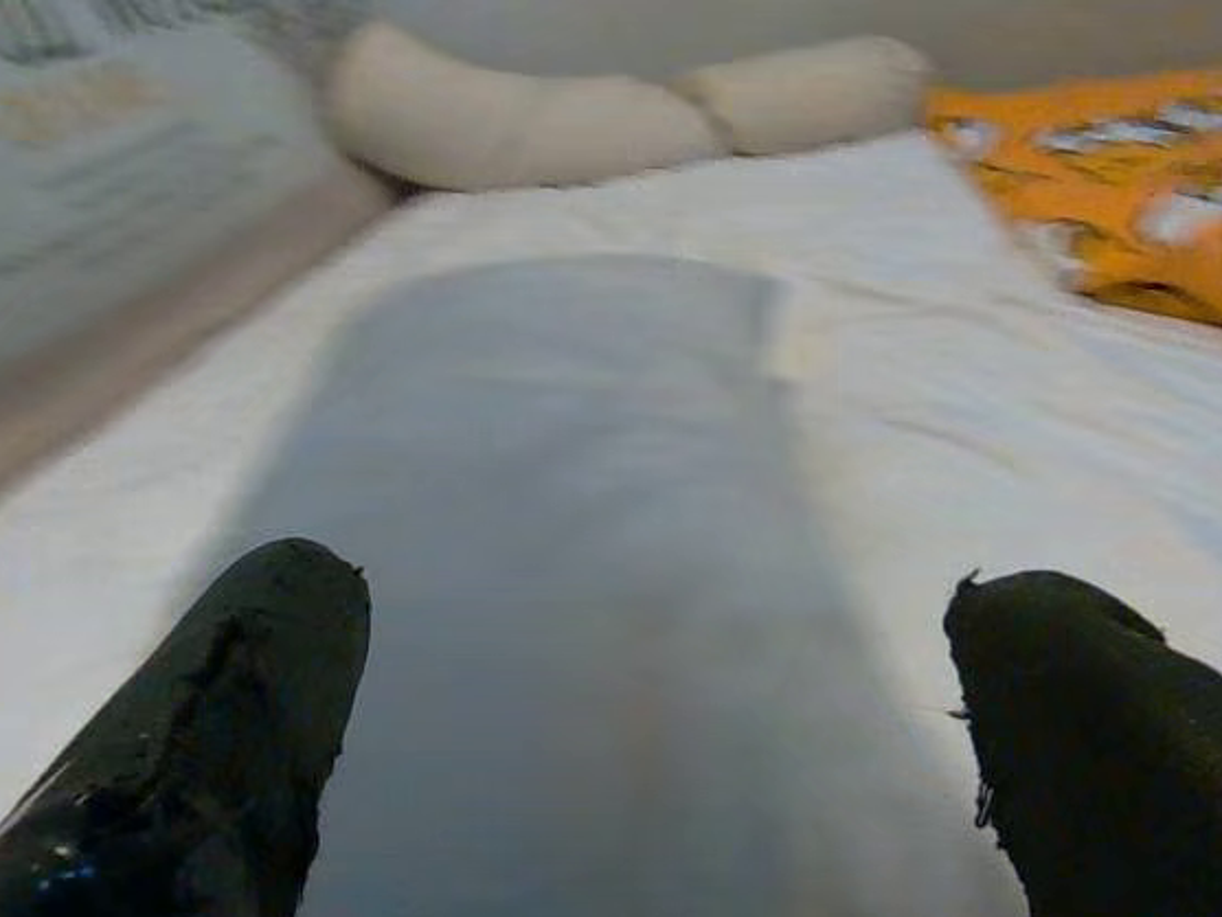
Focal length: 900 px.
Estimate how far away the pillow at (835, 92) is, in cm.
104.2
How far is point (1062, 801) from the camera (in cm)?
8.0
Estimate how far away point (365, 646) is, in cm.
10.7
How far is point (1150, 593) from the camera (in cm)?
39.1
